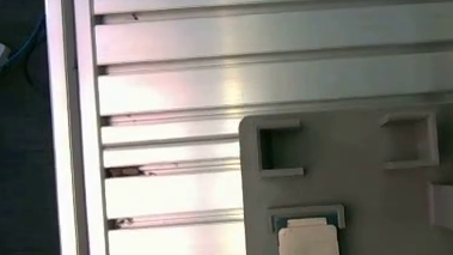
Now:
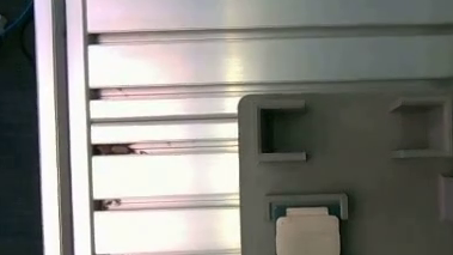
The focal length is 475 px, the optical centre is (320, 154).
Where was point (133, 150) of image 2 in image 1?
[142, 171]
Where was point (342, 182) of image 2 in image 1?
[338, 193]
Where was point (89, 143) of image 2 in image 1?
[101, 166]
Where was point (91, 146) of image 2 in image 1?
[104, 170]
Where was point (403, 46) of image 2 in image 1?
[390, 64]
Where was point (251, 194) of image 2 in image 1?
[254, 208]
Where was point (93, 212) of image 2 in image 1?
[108, 231]
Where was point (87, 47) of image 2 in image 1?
[97, 78]
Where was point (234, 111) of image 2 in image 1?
[236, 132]
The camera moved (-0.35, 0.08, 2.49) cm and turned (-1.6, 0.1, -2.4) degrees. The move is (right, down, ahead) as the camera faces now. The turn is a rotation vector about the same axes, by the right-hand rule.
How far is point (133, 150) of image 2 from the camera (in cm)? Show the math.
Match in image 1: (142, 171)
Lens distortion: small
With the camera's turn undone = (142, 171) rotated by (1.6, -0.1, 2.4) degrees = (141, 150)
Parallax in x = 141 - 133 = 8 px, too small to triangulate
Depth by eye ≈ 33.9 cm
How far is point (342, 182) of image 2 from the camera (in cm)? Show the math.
Match in image 1: (338, 193)
Lens distortion: small
With the camera's turn undone = (338, 193) rotated by (1.6, -0.1, 2.4) degrees = (336, 180)
Parallax in x = 336 - 342 = -6 px, too small to triangulate
Depth by eye ≈ 33.4 cm
